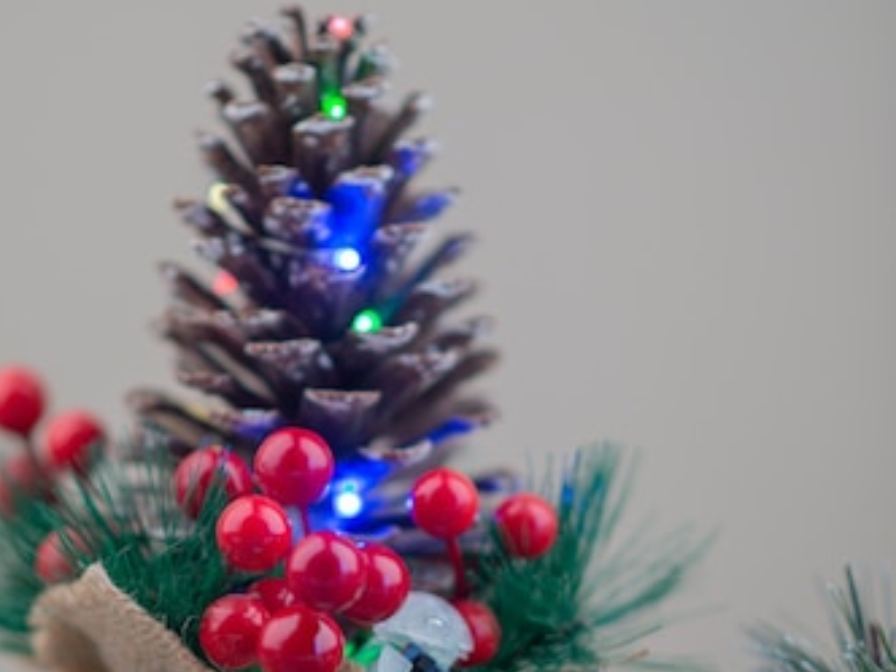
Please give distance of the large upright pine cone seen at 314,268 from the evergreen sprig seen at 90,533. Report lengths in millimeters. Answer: 75mm.
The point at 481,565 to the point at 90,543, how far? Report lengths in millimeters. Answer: 87mm.
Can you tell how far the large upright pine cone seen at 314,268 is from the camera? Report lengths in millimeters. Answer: 643mm.
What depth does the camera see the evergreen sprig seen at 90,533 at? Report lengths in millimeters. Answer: 620mm.
